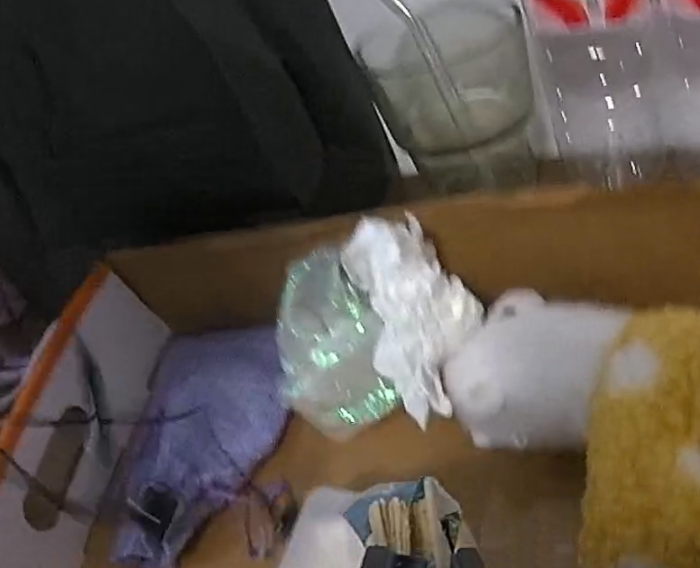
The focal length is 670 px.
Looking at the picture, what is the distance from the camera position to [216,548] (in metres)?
0.281

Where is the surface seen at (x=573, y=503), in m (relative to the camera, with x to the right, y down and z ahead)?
(0.084, 0.081, 0.233)

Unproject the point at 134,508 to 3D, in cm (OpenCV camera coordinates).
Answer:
(-9.9, 9.7, 28.0)

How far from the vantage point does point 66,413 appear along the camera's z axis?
1.047 feet

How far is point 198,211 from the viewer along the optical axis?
1.134 ft

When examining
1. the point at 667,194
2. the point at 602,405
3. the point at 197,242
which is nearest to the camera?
the point at 602,405

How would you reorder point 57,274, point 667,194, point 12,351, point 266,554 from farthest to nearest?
point 12,351 > point 57,274 > point 266,554 > point 667,194

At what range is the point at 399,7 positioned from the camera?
35.1 cm

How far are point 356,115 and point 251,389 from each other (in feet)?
0.542

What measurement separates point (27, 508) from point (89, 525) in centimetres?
4.1

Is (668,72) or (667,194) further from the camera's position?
(668,72)

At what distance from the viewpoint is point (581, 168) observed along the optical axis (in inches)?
14.00

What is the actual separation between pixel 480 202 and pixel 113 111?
0.182 metres

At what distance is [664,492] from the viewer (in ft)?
0.573

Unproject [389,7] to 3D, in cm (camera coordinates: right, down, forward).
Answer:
(1.9, -15.7, 35.7)

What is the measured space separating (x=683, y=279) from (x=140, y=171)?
268mm

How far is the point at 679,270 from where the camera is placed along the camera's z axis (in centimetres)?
26.0

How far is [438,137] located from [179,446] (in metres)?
0.197

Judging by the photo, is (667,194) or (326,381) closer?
(667,194)

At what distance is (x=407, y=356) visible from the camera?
0.816 feet

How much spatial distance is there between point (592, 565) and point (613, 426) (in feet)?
0.149

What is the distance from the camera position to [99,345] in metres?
0.346
